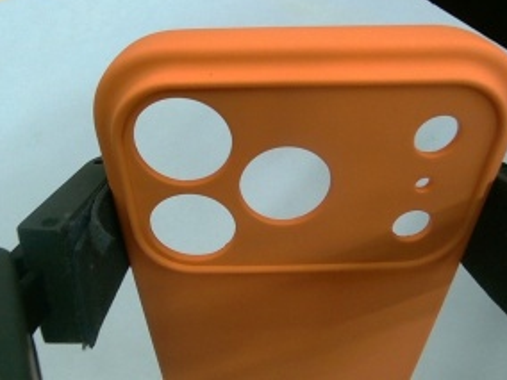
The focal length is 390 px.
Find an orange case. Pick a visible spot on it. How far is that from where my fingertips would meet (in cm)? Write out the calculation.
Where the fingertips would meet: at (282, 191), depth ≈ 11.4 cm
Orange case: at (309, 304), depth ≈ 9.2 cm
Ahead = object depth - fingertip depth = 9.2 - 11.4 = -2.2 cm
Right of the fingertips ≈ 0.5 cm
Down from the fingertips ≈ 2.5 cm
Straight-line distance = √(ahead² + right² + down²) = √((-2.2)² + 0.5² + 2.5²) = 3.4 cm
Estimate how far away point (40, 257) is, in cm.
6.7
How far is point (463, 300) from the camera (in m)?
0.26
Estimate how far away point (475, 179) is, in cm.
7.1
